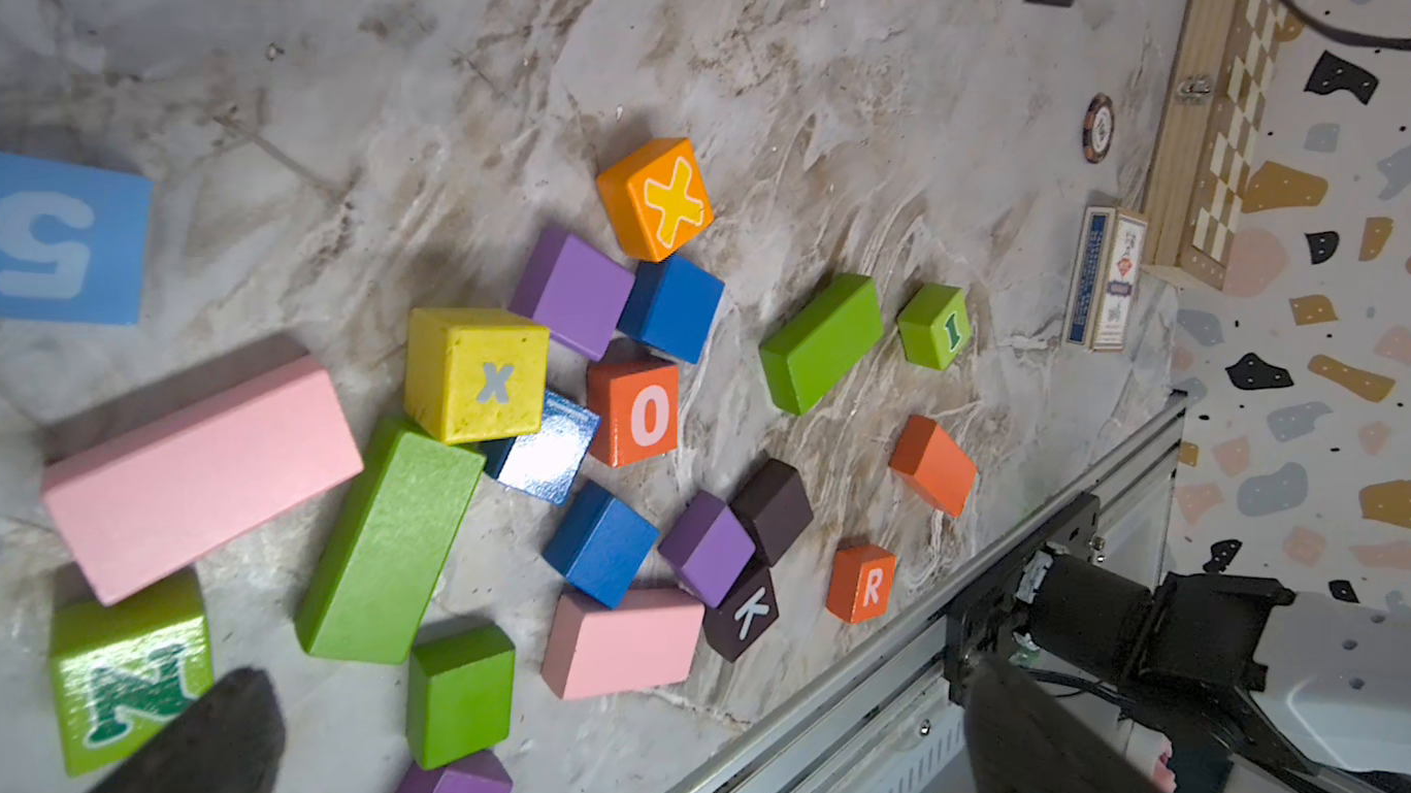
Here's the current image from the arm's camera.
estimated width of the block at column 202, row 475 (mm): 31
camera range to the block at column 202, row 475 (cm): 16.1
